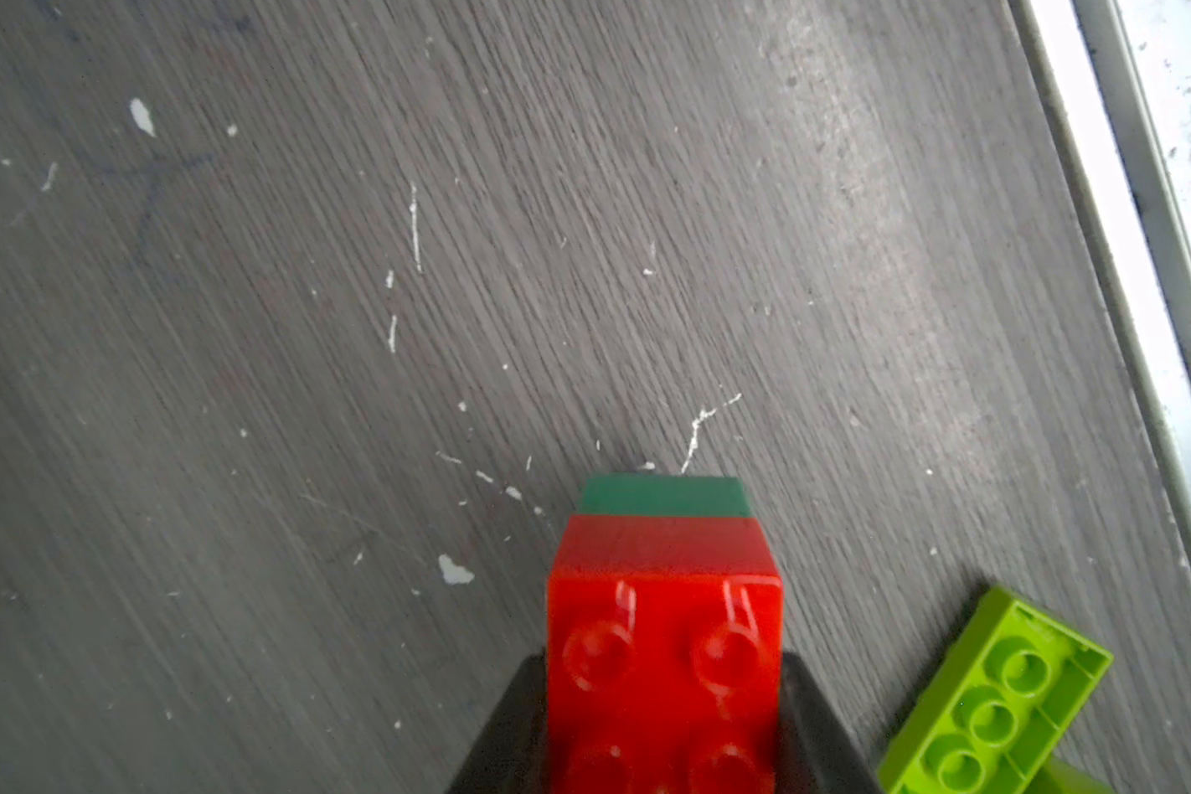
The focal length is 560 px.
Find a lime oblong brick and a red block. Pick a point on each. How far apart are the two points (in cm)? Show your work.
Lime oblong brick: at (1013, 685), depth ≈ 15.4 cm
Red block: at (661, 590), depth ≈ 7.0 cm
Offset across the image ≈ 11.2 cm
Depth offset = 15.4 - 7.0 = 8.4 cm
Total distance = sqrt(offset across the image^2 + depth offset^2) = sqrt(11.2^2 + 8.4^2) = 14.0 cm
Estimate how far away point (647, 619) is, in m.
0.070
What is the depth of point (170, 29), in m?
0.140
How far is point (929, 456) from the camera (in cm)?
15.5
